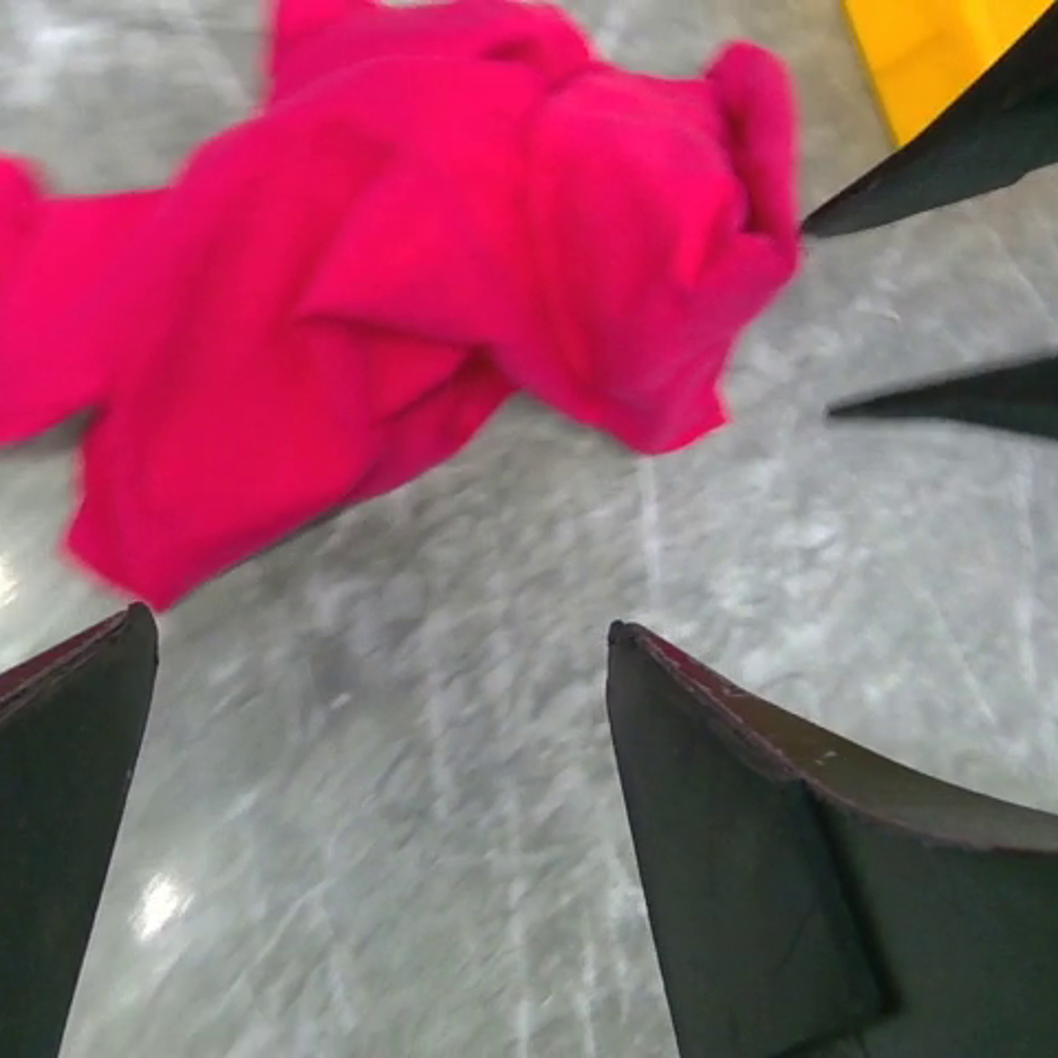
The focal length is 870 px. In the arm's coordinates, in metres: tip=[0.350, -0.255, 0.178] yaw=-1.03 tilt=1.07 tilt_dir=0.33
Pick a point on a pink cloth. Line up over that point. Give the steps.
Pink cloth: pixel (457, 214)
Where the gripper would land: (233, 647)
Gap right in the picture ~ 0.047 m
Gap up in the picture ~ 0.126 m
Picture right, in the arm's axes = (cos(yaw), sin(yaw)) = (cos(-1.03), sin(-1.03)) = (0.515, -0.857)
Picture up, in the arm's axes = (-sin(yaw), cos(yaw)) = (0.857, 0.515)
Move = gap right * picture right + gap up * picture up = 0.047 * (0.515, -0.857) + 0.126 * (0.857, 0.515) = (0.132, 0.025) m
Target = tip + move = (0.350, -0.255) + (0.132, 0.025) = (0.482, -0.230) m
Length of the move = sqrt(0.132**2 + 0.025**2) = 0.134 m
Lined up before the move (within 0.02 m)? 0.134 >= 0.02, so no
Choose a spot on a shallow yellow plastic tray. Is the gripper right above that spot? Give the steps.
Shallow yellow plastic tray: pixel (929, 49)
Where the gripper would land: (233, 647)
Gap right in the picture ~ 0.298 m
Gap up in the picture ~ 0.276 m
Picture right, in the arm's axes = (cos(yaw), sin(yaw)) = (cos(-1.03), sin(-1.03)) = (0.515, -0.857)
Picture up, in the arm's axes = (-sin(yaw), cos(yaw)) = (0.857, 0.515)
Move = gap right * picture right + gap up * picture up = 0.298 * (0.515, -0.857) + 0.276 * (0.857, 0.515) = (0.390, -0.113) m
Target = tip + move = (0.350, -0.255) + (0.390, -0.113) = (0.740, -0.368) m
Length of the move = sqrt(0.390**2 + (-0.113)**2) = 0.406 m
Lined up (within 0.02 m)? 0.406 >= 0.02, so no
